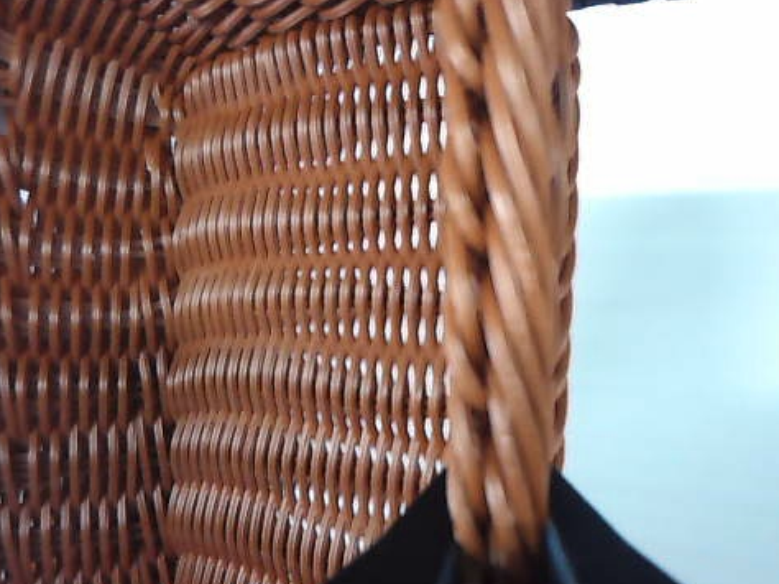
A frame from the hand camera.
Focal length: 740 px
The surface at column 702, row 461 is 0.0 cm above the work surface.
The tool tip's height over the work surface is 23.9 cm.
